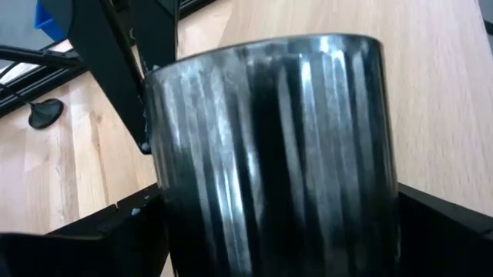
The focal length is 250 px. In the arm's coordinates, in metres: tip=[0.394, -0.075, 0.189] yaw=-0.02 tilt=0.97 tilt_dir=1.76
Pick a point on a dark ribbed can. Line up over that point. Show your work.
Dark ribbed can: pixel (269, 138)
Where the gripper would land: (271, 182)
Offset right in the picture ≈ 0.010 m
Offset up in the picture ≈ -0.011 m (measured parallel to the ground, though from here the point appears above the landing spot)
Picture right, in the arm's axes = (cos(yaw), sin(yaw)) = (cos(-0.02), sin(-0.02)) = (1.000, -0.020)
Picture up, in the arm's axes = (-sin(yaw), cos(yaw)) = (0.020, 1.000)
Move = offset right × picture right + offset up × picture up = 0.010 × (1.000, -0.020) + (-0.011) × (0.020, 1.000) = (0.010, -0.011) m
Goal = tip + move = (0.394, -0.075) + (0.010, -0.011) = (0.404, -0.086) m
Length of the move = √(0.010² + (-0.011)²) = 0.015 m
Already lined up (within 0.02 m)? 0.015 < 0.02, so yes
